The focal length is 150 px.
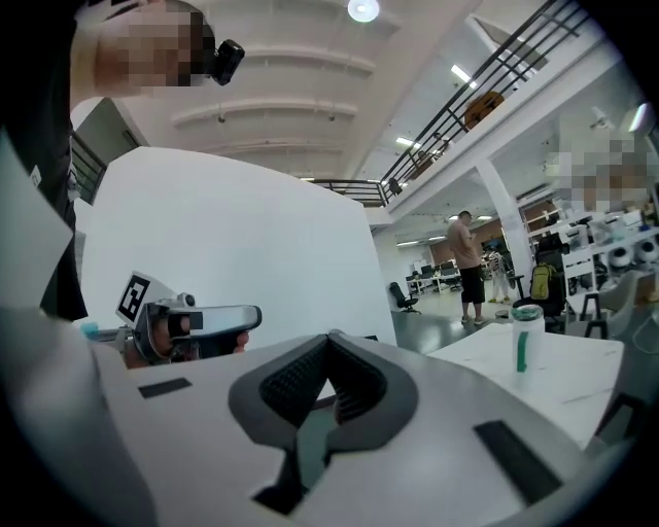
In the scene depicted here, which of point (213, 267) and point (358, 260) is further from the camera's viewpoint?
point (358, 260)

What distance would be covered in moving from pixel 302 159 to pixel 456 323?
6606mm

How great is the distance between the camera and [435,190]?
2.360m

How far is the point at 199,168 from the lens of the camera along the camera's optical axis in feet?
4.112

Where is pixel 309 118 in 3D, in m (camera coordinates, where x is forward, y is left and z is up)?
(3.675, 0.631, 4.196)

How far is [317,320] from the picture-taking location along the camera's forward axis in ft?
4.311

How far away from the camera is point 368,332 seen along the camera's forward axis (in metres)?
1.419

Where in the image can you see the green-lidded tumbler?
(528, 340)

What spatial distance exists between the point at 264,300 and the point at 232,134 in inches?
209.59

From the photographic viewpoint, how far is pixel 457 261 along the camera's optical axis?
197.2cm

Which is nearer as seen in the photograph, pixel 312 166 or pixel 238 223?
pixel 238 223

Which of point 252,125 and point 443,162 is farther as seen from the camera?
point 252,125

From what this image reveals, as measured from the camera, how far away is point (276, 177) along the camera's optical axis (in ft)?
4.966

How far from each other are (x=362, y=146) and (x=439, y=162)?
3.120 m

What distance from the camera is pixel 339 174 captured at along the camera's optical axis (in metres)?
6.036

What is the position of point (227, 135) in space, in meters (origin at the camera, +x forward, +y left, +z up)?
(3.447, 3.159, 3.787)

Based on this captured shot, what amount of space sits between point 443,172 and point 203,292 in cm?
357.8

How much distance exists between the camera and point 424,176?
94.98 inches
